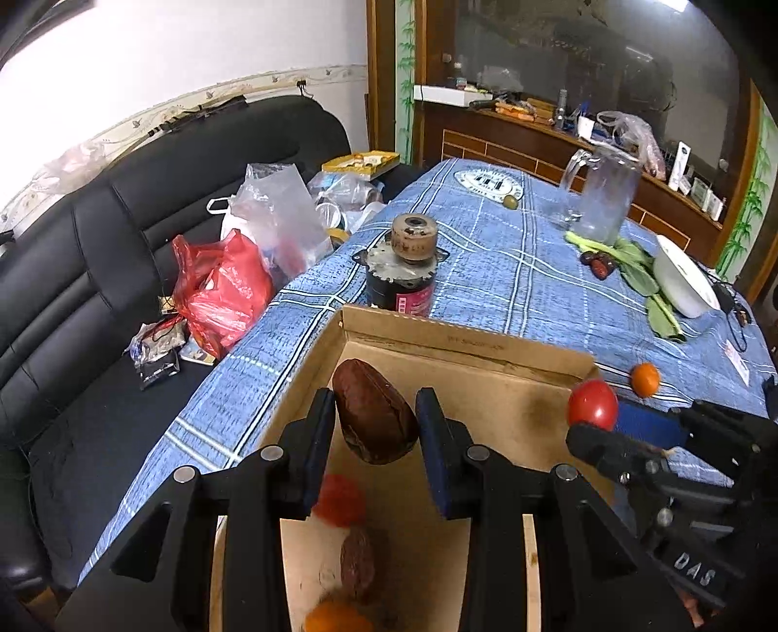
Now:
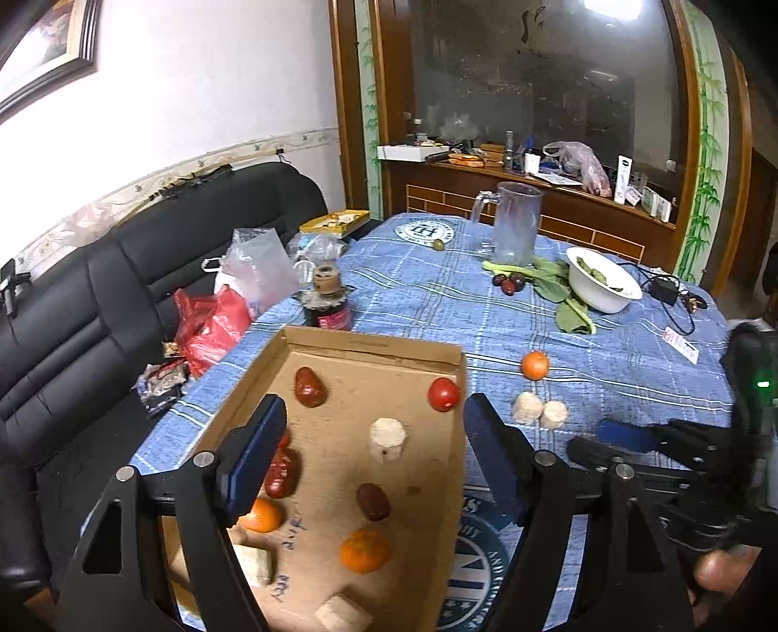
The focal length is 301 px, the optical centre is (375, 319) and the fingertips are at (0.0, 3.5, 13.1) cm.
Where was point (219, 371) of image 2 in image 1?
[246, 364]
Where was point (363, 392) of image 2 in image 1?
[464, 408]
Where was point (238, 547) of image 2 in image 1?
out of view
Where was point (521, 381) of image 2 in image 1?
[630, 397]
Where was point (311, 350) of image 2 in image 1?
[382, 343]
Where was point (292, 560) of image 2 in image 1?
out of view
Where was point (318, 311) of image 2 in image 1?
[400, 286]
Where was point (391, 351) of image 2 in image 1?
[505, 356]
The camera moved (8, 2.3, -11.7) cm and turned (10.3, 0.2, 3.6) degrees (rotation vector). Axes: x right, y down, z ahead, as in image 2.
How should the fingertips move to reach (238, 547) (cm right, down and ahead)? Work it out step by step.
Same point in image 1: out of view, so can't triangulate
Depth by eye: about 14.4 cm
Right of the camera: about -9.2 cm
Down from the camera: about 15.4 cm
From the fingertips = (right, down, depth) - fingertips = (-9.2, 15.4, 14.4) - (0.0, 3.5, 13.1) = (-9.2, 11.9, 1.3) cm
Between the fingers? no
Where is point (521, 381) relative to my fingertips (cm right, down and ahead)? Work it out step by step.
Same point in image 1: (630, 397)
Lens distortion: too large to triangulate
Depth by eye: about 29.8 cm
Right of the camera: about 16.1 cm
Down from the camera: about 6.8 cm
From the fingertips = (right, down, depth) - fingertips = (16.1, 6.8, 29.8) - (0.0, 3.5, 13.1) = (16.1, 3.3, 16.7) cm
Between the fingers? no
